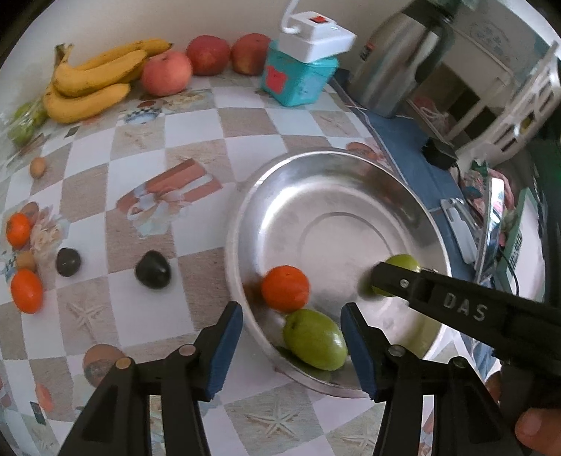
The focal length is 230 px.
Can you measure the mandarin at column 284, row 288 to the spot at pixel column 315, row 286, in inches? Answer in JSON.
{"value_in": 1.8}
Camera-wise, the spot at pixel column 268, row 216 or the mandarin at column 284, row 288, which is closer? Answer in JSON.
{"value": "mandarin at column 284, row 288"}
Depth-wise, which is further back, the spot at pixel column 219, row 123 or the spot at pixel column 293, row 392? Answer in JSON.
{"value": "spot at pixel column 219, row 123"}
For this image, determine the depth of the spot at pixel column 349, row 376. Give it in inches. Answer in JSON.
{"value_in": 5.9}
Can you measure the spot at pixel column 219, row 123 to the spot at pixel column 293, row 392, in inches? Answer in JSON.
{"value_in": 11.3}
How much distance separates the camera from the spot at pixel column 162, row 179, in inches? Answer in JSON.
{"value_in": 7.8}
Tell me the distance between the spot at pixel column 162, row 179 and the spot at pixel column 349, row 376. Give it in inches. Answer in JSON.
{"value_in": 9.6}
